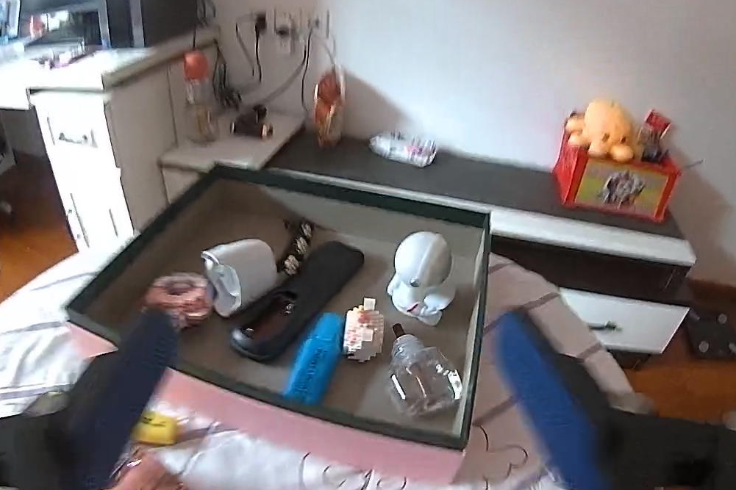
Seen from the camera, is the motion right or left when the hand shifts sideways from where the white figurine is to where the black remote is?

Left.

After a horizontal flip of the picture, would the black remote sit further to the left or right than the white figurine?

Right.

